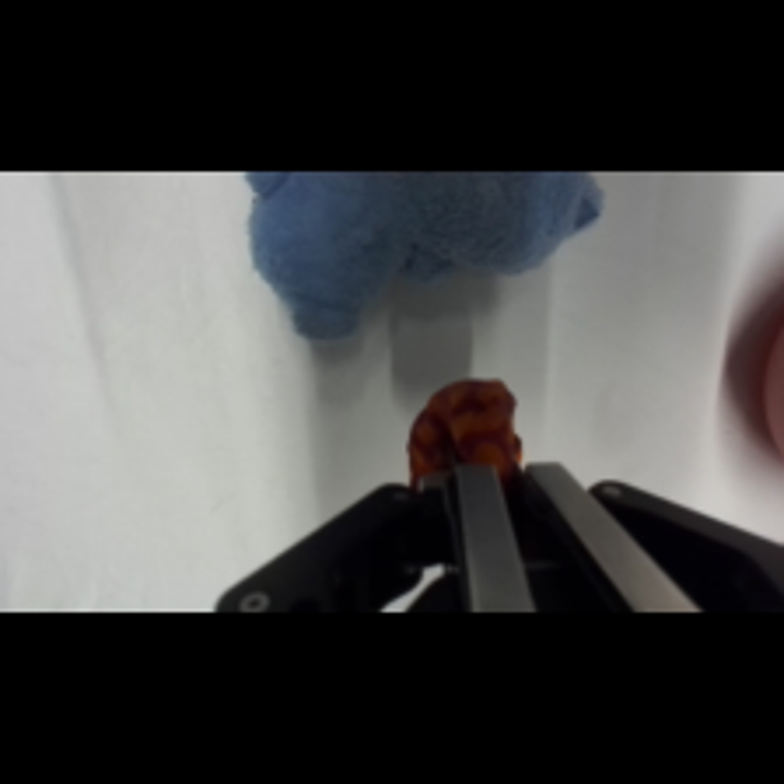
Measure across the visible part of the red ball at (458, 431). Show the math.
Actual size ≈ 3.4 cm
Edges: (412, 437), (513, 425)
Apparent size = √((513 - 412)² + (437 - 425)²) = 102 px
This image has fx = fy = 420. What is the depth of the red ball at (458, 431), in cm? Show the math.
Depth = focal length · actual size / apparent size = 420 · 3.4 / 102 = 14.0 cm
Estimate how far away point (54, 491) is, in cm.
26.6
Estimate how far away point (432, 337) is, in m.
0.242
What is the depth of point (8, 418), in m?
0.253
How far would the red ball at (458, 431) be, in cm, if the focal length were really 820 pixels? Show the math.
Depth = focal length · actual size / apparent size = 820 · 3.4 / 102 = 27.3 cm
